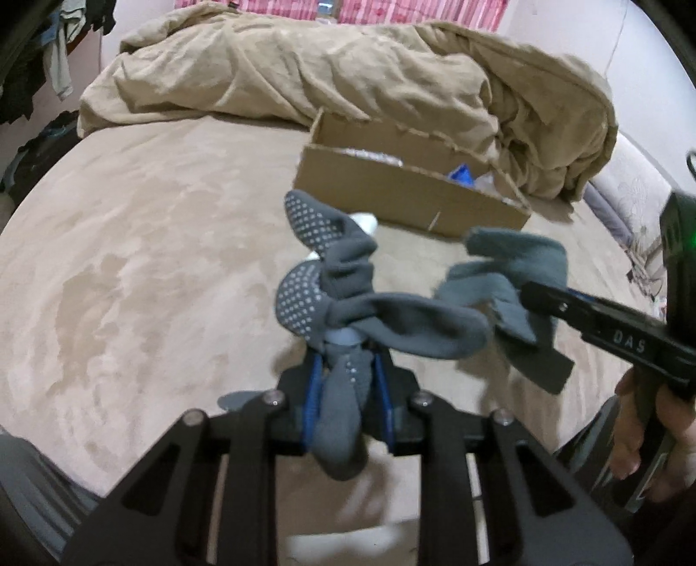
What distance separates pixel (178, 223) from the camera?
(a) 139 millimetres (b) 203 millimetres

b

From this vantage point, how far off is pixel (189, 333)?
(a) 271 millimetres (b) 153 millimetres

b

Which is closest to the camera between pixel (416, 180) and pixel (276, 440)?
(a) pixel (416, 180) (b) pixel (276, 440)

b

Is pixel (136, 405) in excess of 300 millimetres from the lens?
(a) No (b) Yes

a

